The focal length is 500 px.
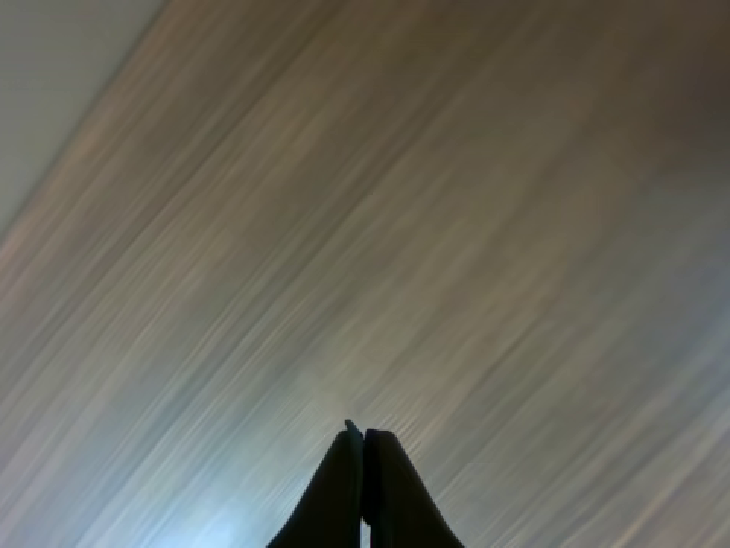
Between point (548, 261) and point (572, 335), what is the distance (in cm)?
5.0

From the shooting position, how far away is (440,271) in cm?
33.5

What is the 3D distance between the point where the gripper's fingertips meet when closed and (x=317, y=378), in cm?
25.9

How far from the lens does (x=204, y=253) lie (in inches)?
15.06

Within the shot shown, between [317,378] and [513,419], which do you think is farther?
[317,378]

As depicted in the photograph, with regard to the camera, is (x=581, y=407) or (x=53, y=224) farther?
(x=53, y=224)

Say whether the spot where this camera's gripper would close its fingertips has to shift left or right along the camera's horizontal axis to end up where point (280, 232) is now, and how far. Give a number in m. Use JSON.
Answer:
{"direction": "left", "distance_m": 0.063}

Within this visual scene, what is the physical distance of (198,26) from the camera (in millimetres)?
407

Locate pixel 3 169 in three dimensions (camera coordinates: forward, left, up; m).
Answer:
(0.402, 0.296, 0.086)

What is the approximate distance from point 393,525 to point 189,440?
1.145 ft

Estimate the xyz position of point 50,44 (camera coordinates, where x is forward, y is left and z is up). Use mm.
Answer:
(370, 237, 173)

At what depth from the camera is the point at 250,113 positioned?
38.6cm

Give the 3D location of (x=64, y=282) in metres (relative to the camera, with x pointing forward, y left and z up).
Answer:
(0.413, 0.252, -0.007)

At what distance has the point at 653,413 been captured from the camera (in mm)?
294

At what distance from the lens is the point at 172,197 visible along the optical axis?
39.5 centimetres

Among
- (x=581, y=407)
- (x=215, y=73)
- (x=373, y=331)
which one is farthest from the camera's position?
(x=215, y=73)

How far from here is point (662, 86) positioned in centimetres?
31.3

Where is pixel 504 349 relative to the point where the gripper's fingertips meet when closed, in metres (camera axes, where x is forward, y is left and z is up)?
(0.225, -0.090, -0.014)

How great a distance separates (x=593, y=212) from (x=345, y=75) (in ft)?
0.664

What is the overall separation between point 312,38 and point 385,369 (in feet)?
0.840

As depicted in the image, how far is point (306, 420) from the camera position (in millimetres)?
347

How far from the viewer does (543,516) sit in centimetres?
30.3

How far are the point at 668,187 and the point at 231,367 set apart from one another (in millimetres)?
320

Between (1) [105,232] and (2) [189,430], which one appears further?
(1) [105,232]

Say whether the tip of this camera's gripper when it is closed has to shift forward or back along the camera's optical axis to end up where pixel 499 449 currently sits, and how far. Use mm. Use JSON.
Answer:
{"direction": "forward", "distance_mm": 219}

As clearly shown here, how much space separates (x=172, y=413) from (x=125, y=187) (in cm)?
18.7

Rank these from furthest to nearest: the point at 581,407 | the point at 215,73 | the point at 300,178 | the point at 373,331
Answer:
the point at 215,73
the point at 300,178
the point at 373,331
the point at 581,407
